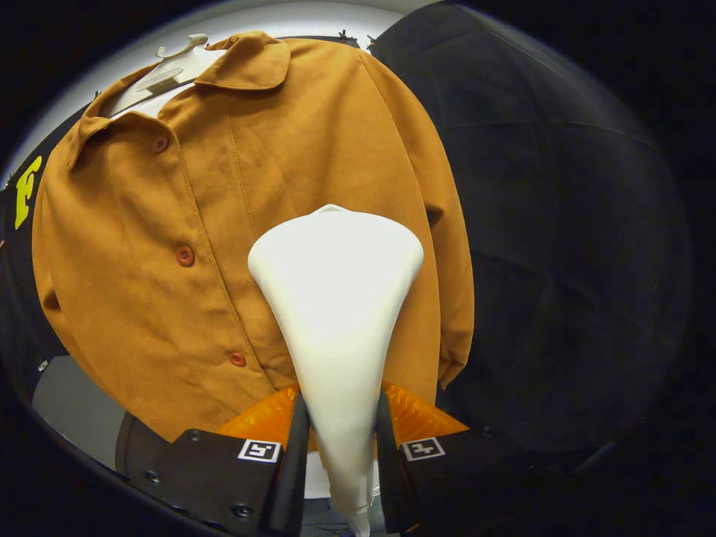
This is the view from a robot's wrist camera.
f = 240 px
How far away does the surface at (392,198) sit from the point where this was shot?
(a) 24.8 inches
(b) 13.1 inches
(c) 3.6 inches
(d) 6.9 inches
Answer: d
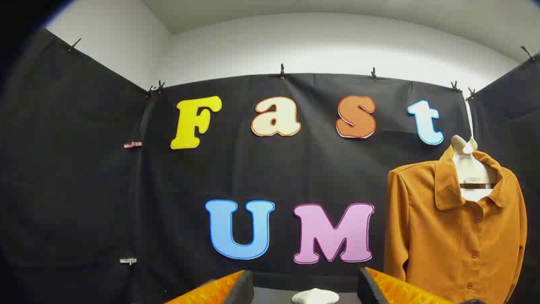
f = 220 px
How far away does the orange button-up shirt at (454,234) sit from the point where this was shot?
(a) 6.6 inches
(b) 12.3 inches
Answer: b
